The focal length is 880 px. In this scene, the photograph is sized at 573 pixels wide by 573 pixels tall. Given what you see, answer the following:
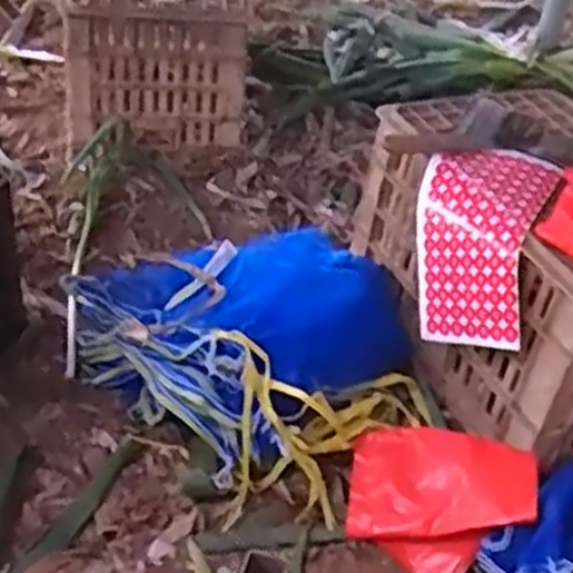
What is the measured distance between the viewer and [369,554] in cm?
103.0

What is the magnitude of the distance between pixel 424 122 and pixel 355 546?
591mm

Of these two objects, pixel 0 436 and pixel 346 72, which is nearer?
pixel 0 436

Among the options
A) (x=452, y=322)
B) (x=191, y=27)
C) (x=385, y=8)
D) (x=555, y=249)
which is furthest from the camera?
(x=385, y=8)

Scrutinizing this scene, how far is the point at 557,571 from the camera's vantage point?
3.008ft

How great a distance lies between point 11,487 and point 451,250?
61.1 centimetres

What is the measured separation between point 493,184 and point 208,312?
0.398 meters

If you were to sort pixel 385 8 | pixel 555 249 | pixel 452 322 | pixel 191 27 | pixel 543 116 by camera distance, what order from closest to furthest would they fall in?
pixel 555 249
pixel 452 322
pixel 543 116
pixel 191 27
pixel 385 8

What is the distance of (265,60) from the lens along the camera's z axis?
194.9 cm

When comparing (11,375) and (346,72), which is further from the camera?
(346,72)

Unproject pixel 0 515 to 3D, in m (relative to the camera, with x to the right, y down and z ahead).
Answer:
(-0.339, 0.272, 1.031)

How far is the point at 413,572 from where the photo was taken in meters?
1.027

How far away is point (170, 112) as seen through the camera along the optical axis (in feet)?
5.191

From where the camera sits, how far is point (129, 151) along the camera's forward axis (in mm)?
1590

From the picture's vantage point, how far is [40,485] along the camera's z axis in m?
1.071

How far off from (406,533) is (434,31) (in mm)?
1525

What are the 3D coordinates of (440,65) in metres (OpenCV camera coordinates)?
(0.327, -0.472, 1.881)

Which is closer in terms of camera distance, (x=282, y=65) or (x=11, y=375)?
(x=11, y=375)

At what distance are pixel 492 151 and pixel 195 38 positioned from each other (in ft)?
2.014

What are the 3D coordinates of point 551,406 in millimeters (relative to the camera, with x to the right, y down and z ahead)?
(314, 143, 1048)

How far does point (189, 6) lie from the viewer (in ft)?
4.918

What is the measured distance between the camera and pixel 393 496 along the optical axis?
3.444ft

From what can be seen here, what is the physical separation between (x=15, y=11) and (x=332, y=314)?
4.429 ft
